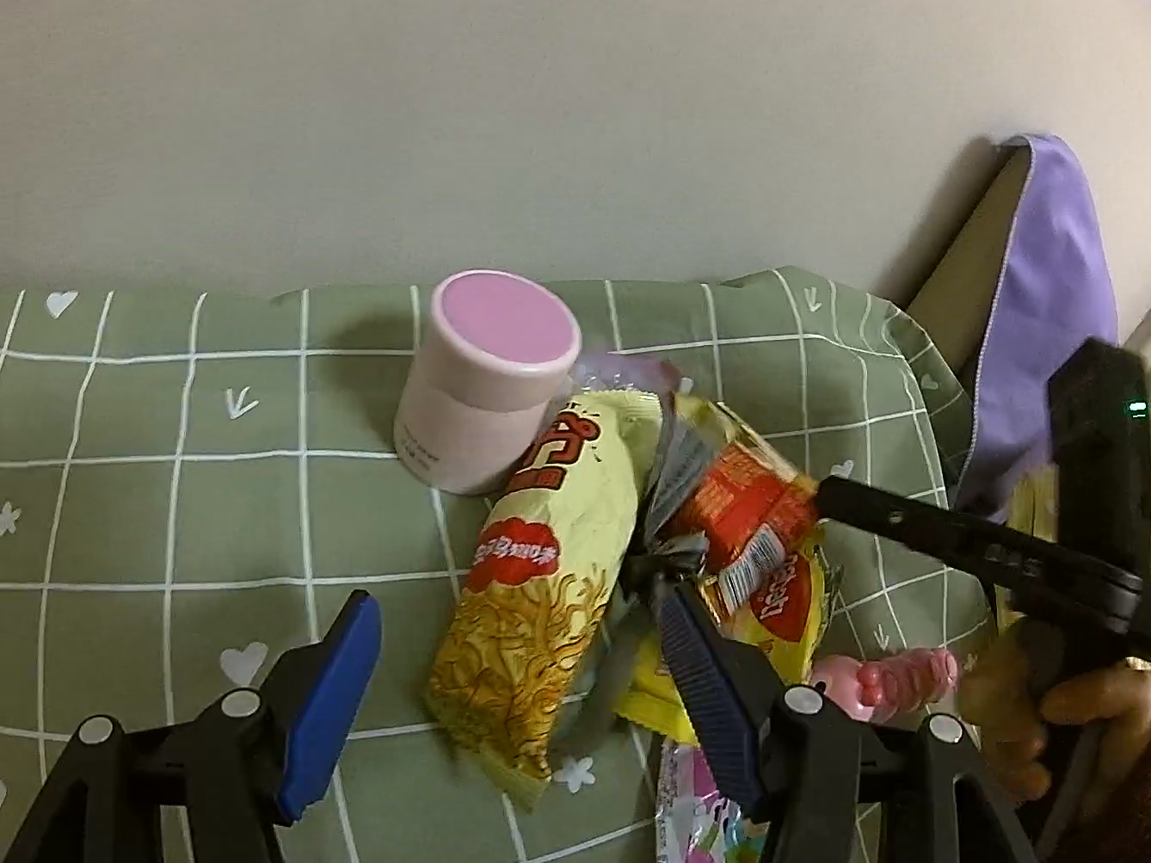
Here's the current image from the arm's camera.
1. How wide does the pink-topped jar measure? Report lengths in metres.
0.043
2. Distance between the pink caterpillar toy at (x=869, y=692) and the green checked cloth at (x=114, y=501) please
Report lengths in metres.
0.277
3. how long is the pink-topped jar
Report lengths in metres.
0.077
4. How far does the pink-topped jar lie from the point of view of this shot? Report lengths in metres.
0.149
